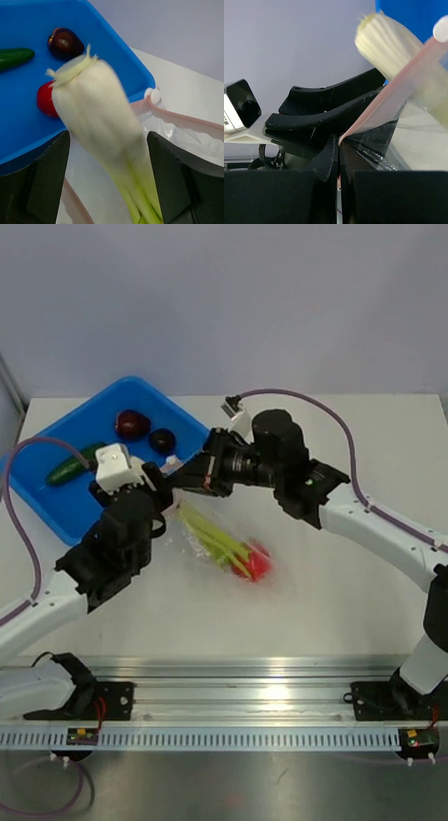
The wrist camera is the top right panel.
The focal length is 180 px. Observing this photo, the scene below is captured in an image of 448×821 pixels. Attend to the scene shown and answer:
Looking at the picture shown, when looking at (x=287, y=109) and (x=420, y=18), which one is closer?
(x=287, y=109)

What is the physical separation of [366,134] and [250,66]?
525mm

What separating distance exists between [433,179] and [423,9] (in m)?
0.533

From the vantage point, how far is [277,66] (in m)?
0.586

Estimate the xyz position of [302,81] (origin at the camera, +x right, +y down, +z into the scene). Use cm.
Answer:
(-11.6, -10.6, 63.9)

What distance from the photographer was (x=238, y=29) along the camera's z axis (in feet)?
1.650

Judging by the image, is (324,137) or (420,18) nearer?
(324,137)

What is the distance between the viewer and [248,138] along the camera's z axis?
178 millimetres

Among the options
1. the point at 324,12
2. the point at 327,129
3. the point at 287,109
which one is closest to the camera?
the point at 327,129

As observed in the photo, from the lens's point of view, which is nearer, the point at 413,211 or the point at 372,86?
the point at 413,211

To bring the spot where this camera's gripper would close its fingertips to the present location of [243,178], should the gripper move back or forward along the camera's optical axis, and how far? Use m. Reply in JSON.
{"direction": "back", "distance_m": 0.115}

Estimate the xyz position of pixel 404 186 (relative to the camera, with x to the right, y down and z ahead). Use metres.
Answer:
(0.012, 0.013, 0.032)

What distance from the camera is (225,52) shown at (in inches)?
20.67

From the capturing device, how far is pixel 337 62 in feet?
2.085

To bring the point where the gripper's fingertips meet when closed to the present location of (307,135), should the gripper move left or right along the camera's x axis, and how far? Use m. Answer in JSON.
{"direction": "left", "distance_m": 0.027}

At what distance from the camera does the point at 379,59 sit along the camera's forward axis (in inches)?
6.19

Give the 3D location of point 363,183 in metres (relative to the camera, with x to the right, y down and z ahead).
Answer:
(0.005, 0.013, 0.033)

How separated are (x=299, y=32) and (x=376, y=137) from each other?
49.0 centimetres

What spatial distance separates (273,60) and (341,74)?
0.779 feet

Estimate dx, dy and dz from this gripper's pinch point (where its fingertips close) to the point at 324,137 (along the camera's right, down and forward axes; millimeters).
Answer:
(-13, 1, 8)

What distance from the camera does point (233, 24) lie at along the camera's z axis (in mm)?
493

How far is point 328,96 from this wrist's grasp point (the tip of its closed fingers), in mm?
84

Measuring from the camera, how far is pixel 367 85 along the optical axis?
0.709 ft

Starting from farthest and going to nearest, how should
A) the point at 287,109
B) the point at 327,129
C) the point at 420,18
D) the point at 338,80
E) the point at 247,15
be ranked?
the point at 338,80 > the point at 247,15 > the point at 420,18 > the point at 287,109 > the point at 327,129

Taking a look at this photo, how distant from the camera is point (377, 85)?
21.5cm

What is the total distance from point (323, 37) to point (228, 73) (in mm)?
310

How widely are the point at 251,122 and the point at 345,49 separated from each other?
0.502 meters
